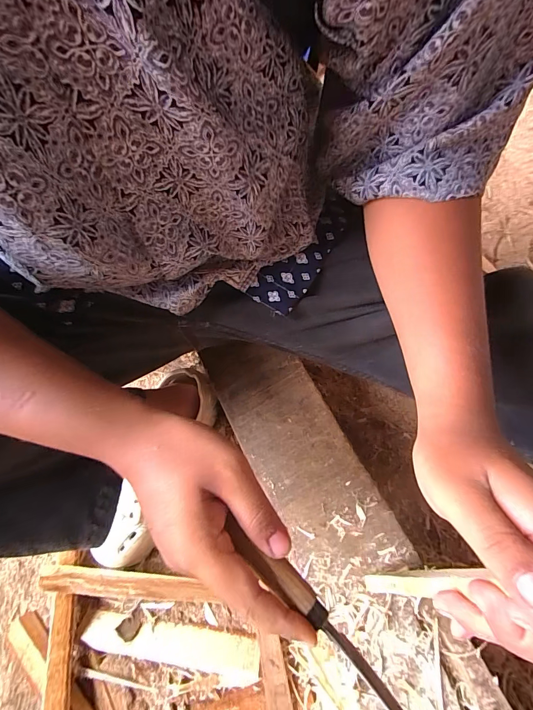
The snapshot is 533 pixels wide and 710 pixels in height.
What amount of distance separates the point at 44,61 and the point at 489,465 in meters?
0.295

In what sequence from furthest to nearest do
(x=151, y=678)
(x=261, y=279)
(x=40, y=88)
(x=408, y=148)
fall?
(x=151, y=678) > (x=261, y=279) > (x=408, y=148) > (x=40, y=88)

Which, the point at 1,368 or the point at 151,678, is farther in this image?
the point at 151,678

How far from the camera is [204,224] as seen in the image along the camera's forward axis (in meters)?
0.268

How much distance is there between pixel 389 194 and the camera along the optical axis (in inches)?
10.67

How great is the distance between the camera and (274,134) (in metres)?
0.233

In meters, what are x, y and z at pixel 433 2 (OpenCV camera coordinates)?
(0.085, -0.180, 0.181)

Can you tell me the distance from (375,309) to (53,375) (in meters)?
0.272

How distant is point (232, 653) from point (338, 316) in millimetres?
423

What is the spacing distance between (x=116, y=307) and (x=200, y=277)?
0.086 metres

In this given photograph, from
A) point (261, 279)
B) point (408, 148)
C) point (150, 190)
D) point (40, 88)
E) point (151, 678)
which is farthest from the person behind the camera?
point (151, 678)

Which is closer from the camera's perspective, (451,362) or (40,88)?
(40,88)

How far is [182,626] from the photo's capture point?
1.488ft

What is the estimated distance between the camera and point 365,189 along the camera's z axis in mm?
284

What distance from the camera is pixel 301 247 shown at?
0.330 meters

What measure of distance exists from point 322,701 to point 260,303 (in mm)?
448

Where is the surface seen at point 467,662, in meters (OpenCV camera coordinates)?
(0.182, 0.279, 0.322)

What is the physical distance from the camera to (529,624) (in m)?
0.157

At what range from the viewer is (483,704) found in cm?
31.0

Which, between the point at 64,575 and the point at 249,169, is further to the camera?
the point at 64,575

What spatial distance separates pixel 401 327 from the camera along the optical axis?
0.926ft

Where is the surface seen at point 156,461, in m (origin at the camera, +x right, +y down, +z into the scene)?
(-0.067, 0.065, 0.216)

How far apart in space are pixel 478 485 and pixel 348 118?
0.247 meters
